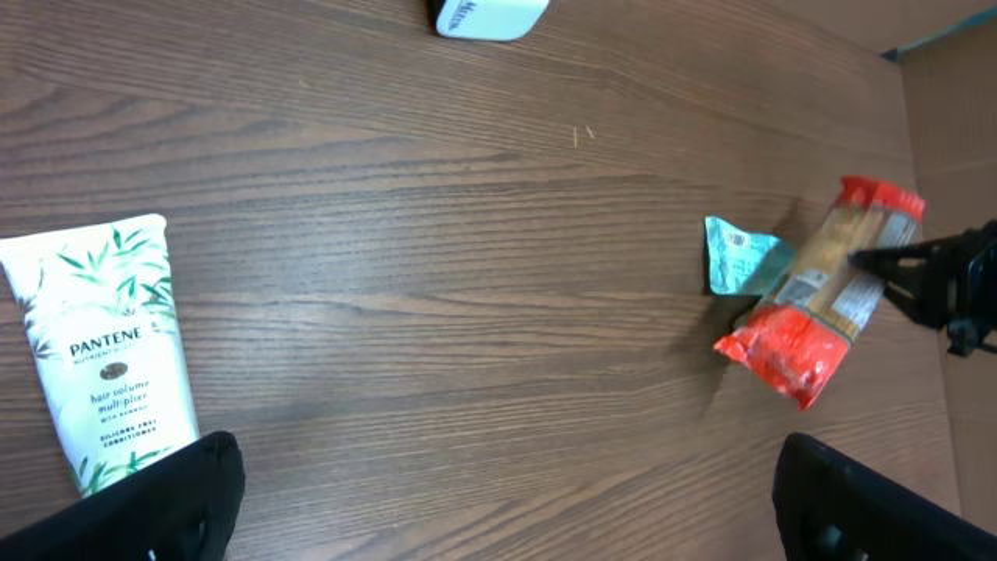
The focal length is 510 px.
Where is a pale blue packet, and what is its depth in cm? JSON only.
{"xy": [750, 256], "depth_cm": 54.1}
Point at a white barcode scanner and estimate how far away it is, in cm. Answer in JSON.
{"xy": [507, 22], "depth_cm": 40.9}
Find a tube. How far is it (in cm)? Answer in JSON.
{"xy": [88, 273], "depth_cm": 26.7}
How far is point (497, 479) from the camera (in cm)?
39.1
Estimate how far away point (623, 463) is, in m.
0.45
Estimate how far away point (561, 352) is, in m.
0.43
